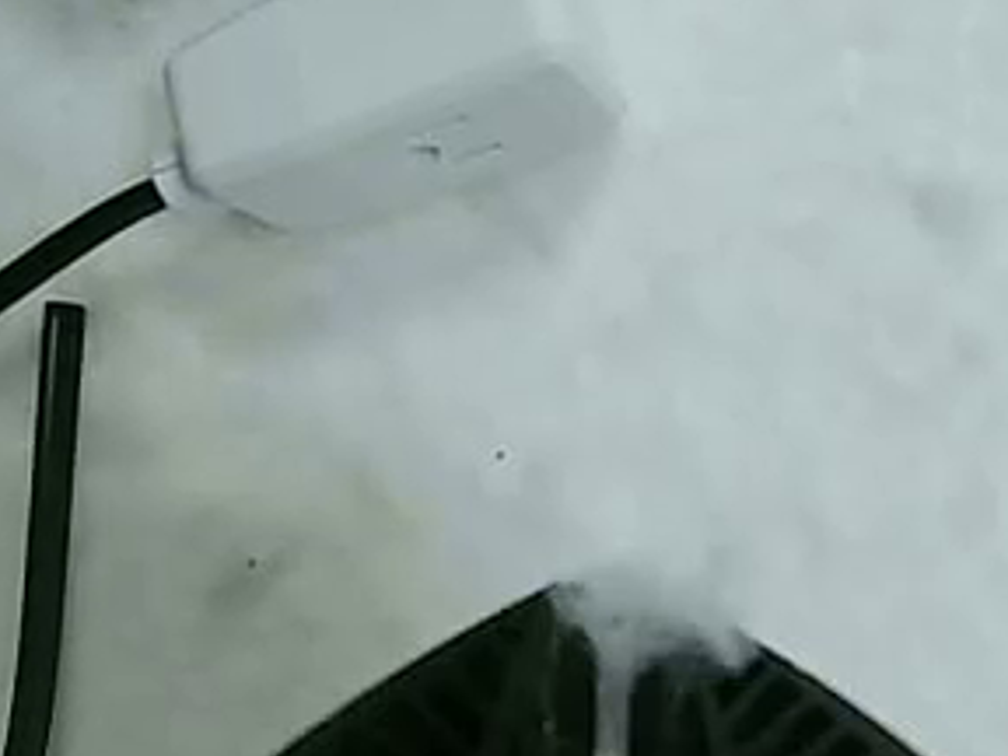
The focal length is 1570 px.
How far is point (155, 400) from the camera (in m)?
0.210
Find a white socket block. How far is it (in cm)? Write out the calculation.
Pixel: (432, 71)
Edges: (178, 167), (574, 15)
Size in pixels = √((574 − 178)² + (167 − 15)²) = 424 px
Physical size ≈ 5.0 cm
Distance from the camera = focal length × physical size ÷ size in pixels = 1570 × 5.0 ÷ 424 = 18.5 cm
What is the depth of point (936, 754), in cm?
19.3
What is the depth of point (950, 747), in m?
0.193
